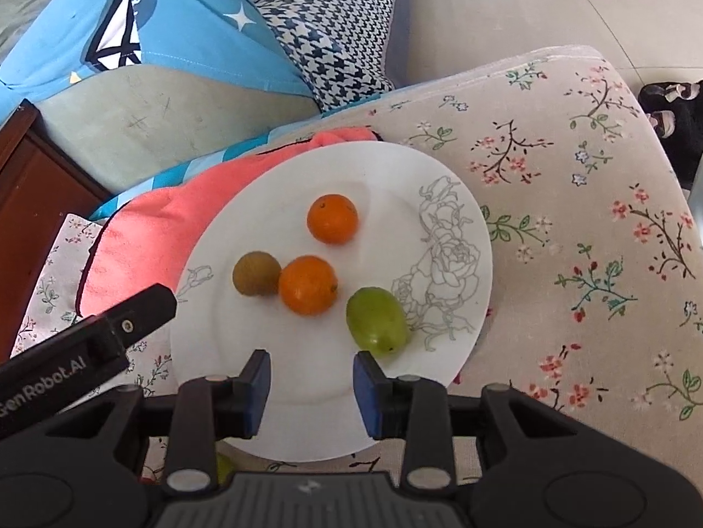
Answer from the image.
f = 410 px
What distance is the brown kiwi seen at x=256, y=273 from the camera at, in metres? 0.246 m.
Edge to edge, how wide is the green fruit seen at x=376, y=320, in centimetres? 2.8 cm.
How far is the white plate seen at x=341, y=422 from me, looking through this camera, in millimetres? 186 mm.
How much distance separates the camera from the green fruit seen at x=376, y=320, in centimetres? 18.5 cm.
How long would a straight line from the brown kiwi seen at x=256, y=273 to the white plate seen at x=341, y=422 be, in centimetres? 10.4 cm.
